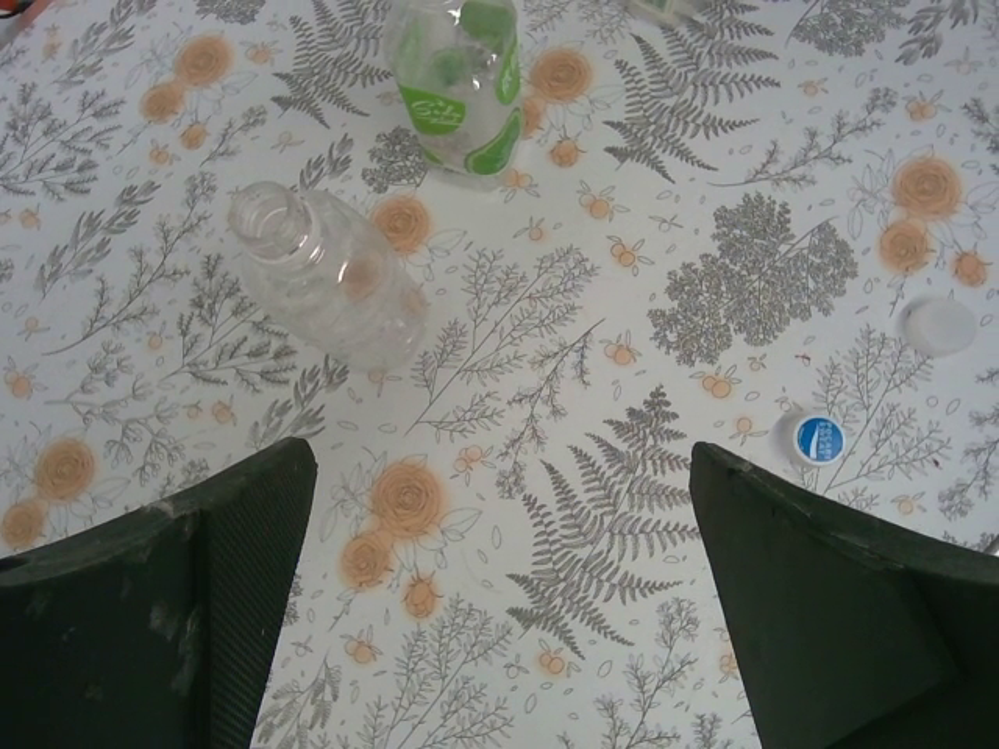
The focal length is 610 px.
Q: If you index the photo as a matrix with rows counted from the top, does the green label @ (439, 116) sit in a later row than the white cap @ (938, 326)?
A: no
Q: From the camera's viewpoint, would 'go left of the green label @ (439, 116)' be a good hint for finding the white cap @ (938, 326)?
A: no
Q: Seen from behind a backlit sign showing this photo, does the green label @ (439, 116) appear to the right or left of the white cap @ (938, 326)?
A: right
